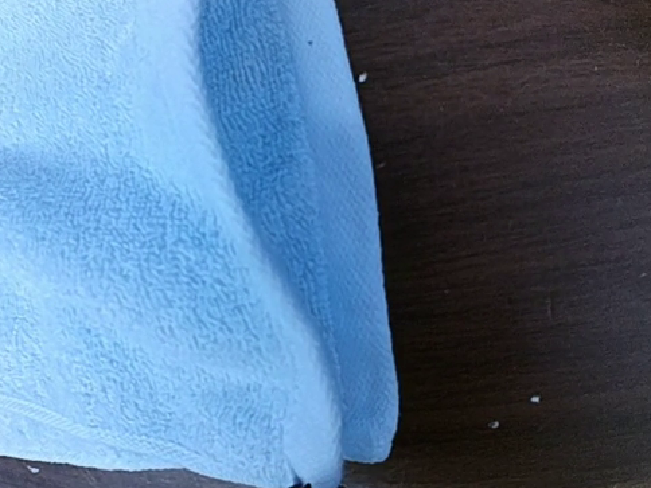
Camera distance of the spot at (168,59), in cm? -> 9.6 centimetres
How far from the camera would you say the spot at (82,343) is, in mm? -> 113 millimetres
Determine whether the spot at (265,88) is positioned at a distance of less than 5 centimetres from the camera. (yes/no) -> No
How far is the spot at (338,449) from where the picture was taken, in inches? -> 3.7 inches
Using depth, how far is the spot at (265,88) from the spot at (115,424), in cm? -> 10.2 centimetres
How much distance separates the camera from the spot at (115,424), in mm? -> 117 millimetres
